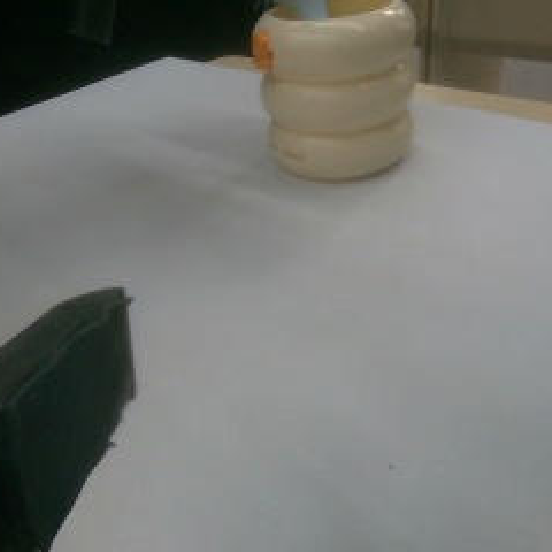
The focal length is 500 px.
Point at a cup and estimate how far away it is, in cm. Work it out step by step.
Pixel: (341, 97)
Edges: (261, 90), (412, 90)
Span in pixels = 412 - 261 = 151 px
Physical span ~ 9.7 cm
Distance = focal length * physical span / span in pixels = 500 * 9.7 / 151 = 32.1 cm
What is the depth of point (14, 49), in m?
0.632
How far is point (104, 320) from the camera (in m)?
0.078
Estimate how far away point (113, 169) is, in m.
0.390
